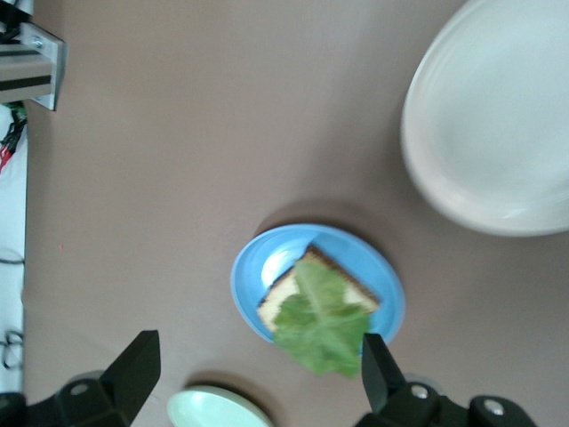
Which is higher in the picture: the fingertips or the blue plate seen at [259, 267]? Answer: The blue plate seen at [259, 267].
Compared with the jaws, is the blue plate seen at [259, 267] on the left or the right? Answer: Left.
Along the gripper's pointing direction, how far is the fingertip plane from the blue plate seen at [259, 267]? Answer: 24.9 centimeters.
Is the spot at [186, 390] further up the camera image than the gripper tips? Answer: No.
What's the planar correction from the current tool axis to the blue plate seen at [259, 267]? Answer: Left 2.0 centimeters; down 3.2 centimeters.
